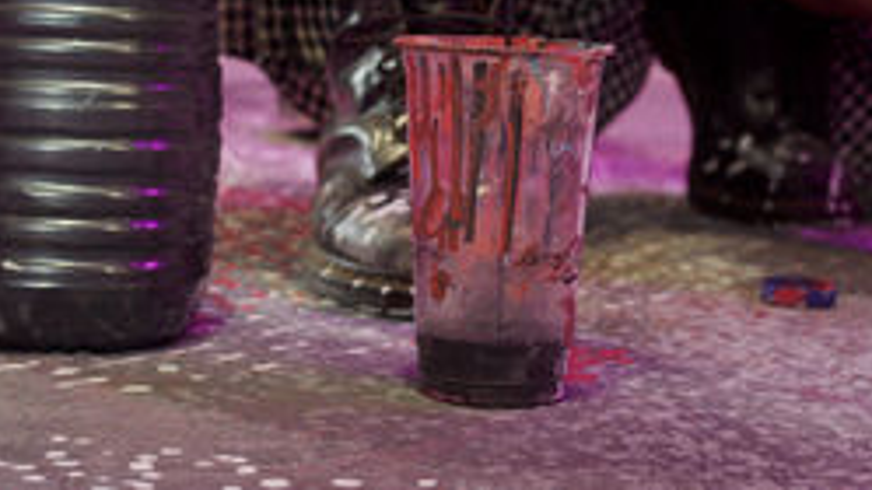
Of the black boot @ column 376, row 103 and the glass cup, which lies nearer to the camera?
The glass cup.
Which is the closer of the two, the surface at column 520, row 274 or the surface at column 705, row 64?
The surface at column 520, row 274.
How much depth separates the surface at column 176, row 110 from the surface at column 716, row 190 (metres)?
About 0.47 m.
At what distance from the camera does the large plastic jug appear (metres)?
About 1.20 m.
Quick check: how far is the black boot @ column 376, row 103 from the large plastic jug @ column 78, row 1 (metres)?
About 0.23 m.
